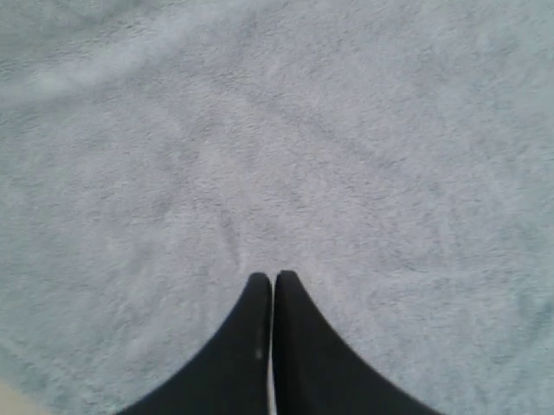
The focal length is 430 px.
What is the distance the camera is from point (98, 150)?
266 mm

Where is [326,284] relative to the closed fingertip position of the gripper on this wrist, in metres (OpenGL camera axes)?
(0.029, -0.021, -0.117)

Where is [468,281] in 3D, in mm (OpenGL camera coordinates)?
(102, -48, -226)

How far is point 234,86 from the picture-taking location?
25.7cm

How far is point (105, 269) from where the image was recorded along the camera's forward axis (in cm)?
25.6

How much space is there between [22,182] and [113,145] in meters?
0.063

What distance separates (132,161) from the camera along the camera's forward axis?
0.262 meters

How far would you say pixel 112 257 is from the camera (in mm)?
256

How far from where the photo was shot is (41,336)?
25.6 centimetres

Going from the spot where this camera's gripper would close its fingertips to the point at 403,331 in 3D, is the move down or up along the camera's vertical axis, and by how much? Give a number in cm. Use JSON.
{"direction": "down", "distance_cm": 4.4}

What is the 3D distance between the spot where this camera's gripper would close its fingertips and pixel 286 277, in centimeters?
1.3

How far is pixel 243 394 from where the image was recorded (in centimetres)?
6.3

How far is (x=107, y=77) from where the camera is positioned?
0.271 m

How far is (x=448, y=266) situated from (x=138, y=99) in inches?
8.07

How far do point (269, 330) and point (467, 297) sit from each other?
0.172m

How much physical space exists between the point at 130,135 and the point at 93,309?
10.6 centimetres

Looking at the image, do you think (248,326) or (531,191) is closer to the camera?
(248,326)

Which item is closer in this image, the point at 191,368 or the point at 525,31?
the point at 191,368

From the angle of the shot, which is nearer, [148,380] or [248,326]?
[248,326]

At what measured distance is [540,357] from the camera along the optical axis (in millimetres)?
216

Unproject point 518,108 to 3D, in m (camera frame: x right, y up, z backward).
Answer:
(0.130, 0.043, -0.229)

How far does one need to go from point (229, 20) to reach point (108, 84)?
0.086 metres

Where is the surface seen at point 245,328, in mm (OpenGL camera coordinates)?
(-6, -28, -85)

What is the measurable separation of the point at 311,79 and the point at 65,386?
229 mm

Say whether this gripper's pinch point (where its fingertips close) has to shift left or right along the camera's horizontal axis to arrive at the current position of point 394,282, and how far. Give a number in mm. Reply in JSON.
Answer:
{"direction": "right", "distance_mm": 65}
